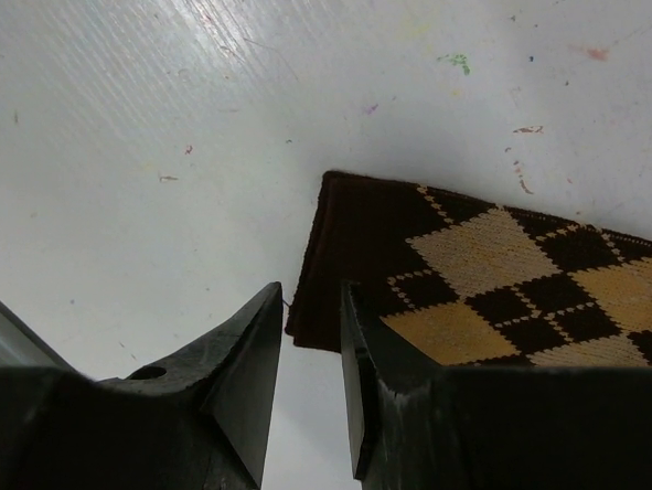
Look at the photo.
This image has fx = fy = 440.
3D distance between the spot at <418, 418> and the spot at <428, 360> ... 2 in
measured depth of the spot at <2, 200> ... 7 in
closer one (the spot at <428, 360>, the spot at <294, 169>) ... the spot at <428, 360>
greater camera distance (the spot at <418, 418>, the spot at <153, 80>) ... the spot at <153, 80>
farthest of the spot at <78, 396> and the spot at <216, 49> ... the spot at <216, 49>
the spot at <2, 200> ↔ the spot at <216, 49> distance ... 4 in
